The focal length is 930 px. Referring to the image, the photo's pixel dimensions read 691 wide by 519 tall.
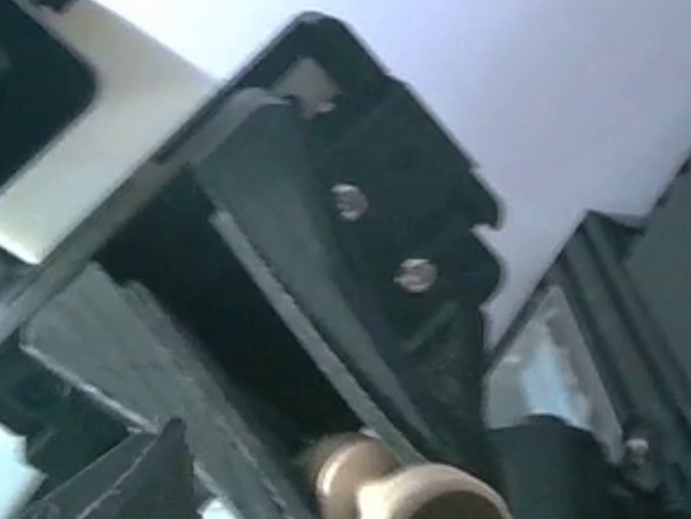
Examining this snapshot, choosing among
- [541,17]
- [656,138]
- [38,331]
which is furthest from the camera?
[656,138]

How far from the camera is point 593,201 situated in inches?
28.02

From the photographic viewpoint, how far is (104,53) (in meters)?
0.164

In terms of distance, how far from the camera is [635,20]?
0.627 m

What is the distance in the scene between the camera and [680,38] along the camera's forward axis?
63.6 cm

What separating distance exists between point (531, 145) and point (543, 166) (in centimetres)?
2.2

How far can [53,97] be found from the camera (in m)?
0.160

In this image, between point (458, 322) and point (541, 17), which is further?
point (541, 17)

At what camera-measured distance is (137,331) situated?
149 millimetres

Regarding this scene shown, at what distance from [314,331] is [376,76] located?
0.073 m

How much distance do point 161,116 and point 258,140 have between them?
28 mm

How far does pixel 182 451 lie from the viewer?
0.093 meters

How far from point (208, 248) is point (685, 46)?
0.567 m

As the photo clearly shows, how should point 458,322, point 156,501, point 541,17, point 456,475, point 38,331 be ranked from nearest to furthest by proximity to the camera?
point 156,501
point 456,475
point 38,331
point 458,322
point 541,17

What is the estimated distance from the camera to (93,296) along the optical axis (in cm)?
15.6

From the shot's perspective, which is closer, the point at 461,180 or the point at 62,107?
the point at 62,107

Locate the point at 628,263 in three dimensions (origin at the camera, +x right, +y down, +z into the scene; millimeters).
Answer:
(203, 3, 649)

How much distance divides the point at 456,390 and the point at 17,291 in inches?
3.27

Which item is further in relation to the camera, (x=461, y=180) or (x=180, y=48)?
(x=180, y=48)

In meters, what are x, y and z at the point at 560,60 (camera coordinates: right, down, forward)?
(0.154, -0.143, 0.643)

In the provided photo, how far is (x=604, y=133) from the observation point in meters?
0.677

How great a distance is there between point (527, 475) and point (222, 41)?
14.11 inches

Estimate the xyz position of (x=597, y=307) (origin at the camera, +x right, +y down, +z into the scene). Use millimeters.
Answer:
(182, 35, 658)
